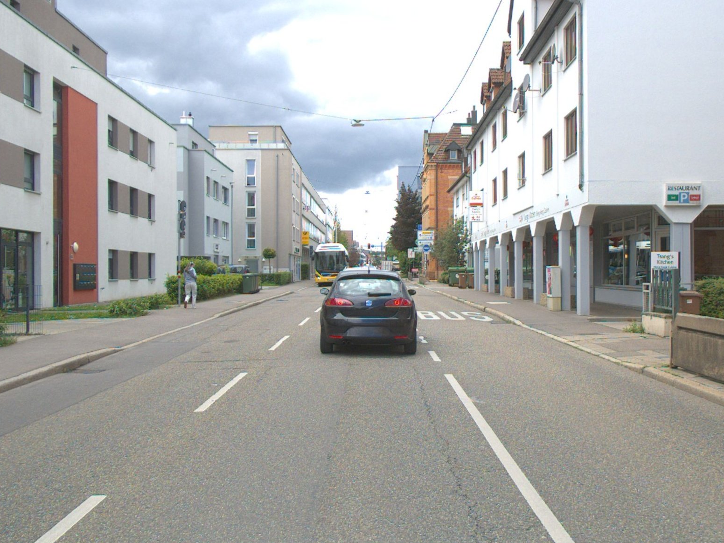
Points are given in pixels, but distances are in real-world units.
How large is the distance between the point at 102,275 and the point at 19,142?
896cm

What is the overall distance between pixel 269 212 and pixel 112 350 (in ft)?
184

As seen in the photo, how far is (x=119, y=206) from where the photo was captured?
3574 cm

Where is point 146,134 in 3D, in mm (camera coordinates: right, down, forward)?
(-11324, -6880, 39965)

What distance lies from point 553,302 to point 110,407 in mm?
18404

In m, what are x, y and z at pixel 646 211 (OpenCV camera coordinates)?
(9.24, -1.87, 24.14)

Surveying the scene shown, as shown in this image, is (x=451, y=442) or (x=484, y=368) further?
(x=484, y=368)

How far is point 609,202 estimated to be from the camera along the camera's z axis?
69.8ft

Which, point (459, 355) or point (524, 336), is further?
point (524, 336)

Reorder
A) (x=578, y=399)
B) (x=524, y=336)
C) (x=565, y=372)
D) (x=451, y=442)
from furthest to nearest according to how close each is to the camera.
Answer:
1. (x=524, y=336)
2. (x=565, y=372)
3. (x=578, y=399)
4. (x=451, y=442)

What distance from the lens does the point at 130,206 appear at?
1467 inches

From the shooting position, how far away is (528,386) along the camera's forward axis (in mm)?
9895

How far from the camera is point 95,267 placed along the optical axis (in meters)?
32.5

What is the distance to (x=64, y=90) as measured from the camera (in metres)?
30.0

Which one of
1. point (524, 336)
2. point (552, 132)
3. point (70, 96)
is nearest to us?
point (524, 336)

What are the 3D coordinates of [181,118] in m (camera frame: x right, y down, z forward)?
(-14.00, -11.31, 58.91)

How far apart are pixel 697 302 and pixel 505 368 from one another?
6474 millimetres

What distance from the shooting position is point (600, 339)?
15.4 m

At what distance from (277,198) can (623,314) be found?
167 ft

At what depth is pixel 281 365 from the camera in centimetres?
1184

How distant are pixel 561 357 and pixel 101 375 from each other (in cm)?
757

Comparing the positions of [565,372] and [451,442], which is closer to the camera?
[451,442]

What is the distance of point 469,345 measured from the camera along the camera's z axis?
581 inches
